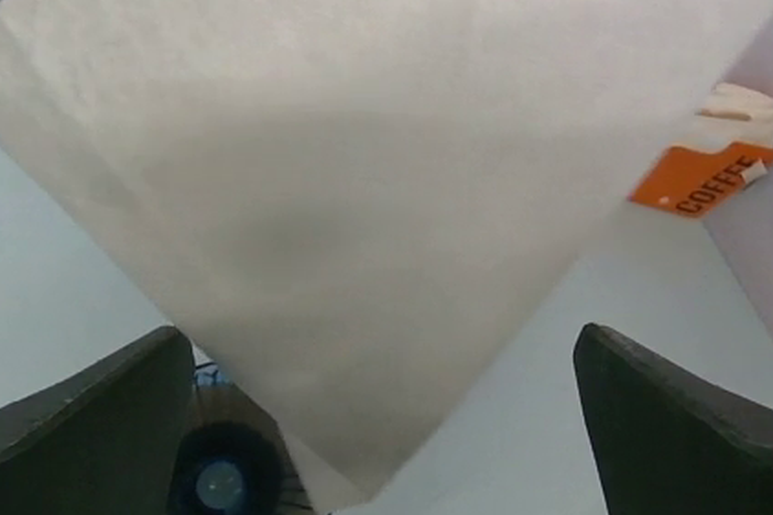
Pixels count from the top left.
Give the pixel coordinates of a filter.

[361, 165]

